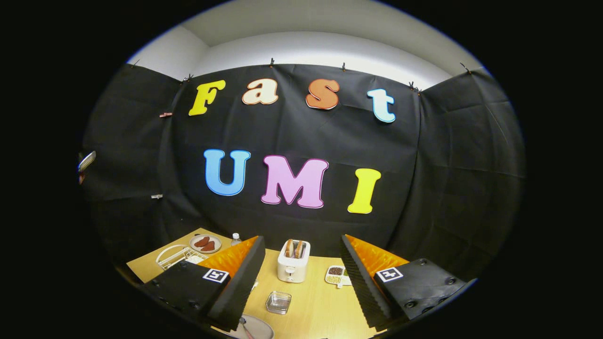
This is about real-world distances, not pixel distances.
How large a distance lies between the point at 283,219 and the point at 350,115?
2.583 ft

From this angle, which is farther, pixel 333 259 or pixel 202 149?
pixel 202 149

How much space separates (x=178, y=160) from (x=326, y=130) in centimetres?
103.9

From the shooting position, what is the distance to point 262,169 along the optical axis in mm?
823

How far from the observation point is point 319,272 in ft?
1.948

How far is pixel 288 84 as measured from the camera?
786mm

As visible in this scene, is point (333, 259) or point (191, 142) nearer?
point (333, 259)

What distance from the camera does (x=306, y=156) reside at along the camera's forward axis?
81.7cm

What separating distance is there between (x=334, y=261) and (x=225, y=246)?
61.8 centimetres

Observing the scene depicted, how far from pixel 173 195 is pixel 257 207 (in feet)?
2.328

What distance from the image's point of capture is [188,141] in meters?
0.820

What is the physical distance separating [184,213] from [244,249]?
45.73 inches

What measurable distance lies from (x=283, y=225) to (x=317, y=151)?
20.22 inches

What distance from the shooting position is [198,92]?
0.799 m

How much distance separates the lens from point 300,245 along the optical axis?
608 millimetres

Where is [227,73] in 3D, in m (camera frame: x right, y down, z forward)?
(-0.582, -0.881, 0.790)

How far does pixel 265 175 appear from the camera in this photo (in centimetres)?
82.4

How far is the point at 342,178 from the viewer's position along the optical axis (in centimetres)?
82.0

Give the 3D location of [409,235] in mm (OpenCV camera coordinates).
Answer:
(683, 448, 770)

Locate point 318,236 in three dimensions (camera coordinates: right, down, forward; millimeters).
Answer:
(75, 411, 840)
